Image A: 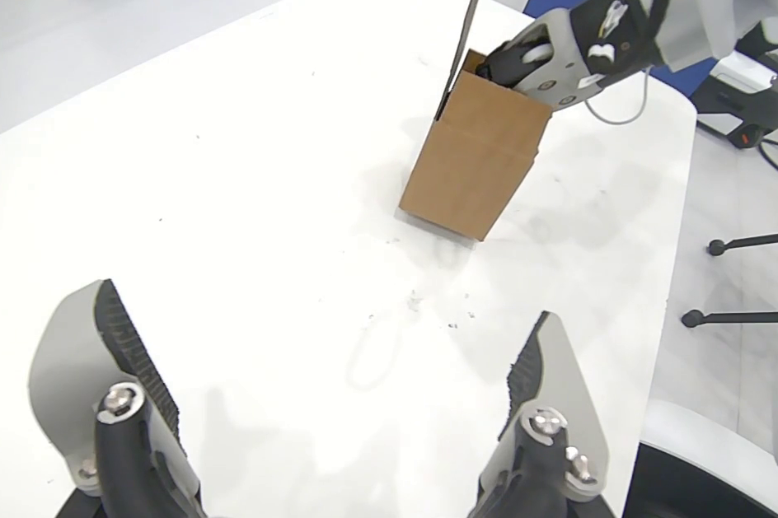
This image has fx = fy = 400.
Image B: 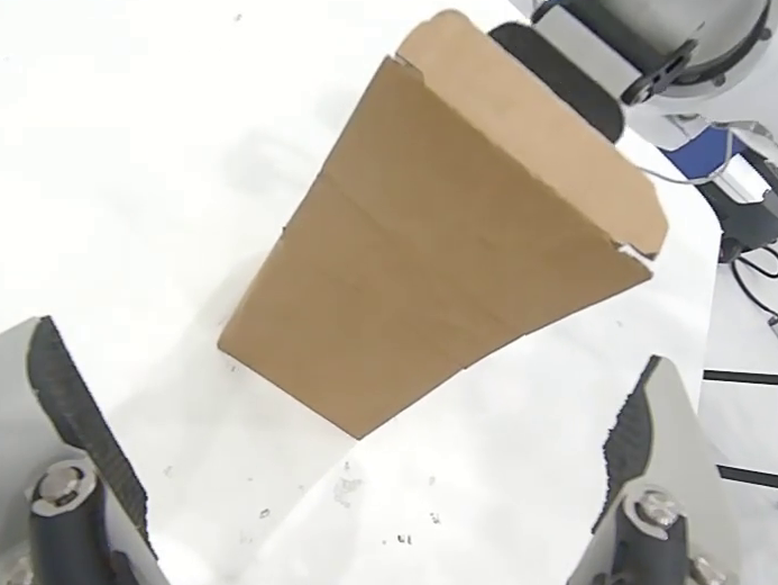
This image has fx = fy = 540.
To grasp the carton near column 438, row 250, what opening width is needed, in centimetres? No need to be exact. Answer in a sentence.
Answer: The width across the carton near column 438, row 250 works out to 8 centimeters.
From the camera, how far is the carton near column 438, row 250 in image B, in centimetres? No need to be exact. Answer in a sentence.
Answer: The z-distance from the camera to the carton near column 438, row 250 in image B is 15 centimeters.
